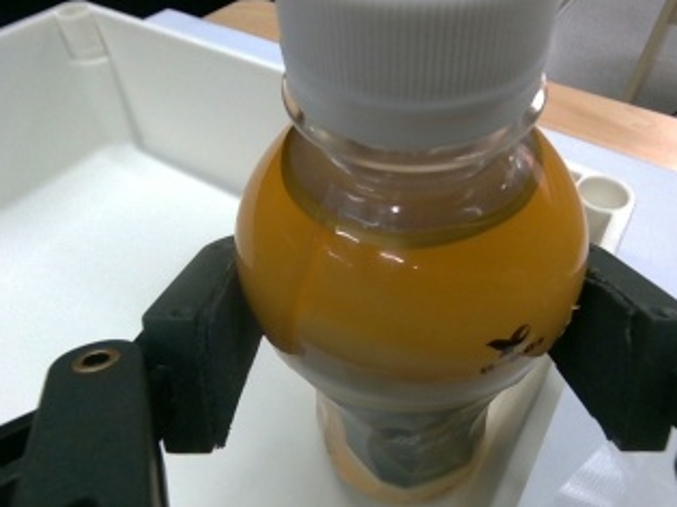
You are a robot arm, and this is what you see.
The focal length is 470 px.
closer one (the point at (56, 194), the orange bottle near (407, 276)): orange bottle near (407, 276)
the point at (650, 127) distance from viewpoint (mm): 321
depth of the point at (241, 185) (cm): 27
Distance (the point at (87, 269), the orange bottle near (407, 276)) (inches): 9
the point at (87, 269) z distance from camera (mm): 249
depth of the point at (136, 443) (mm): 55
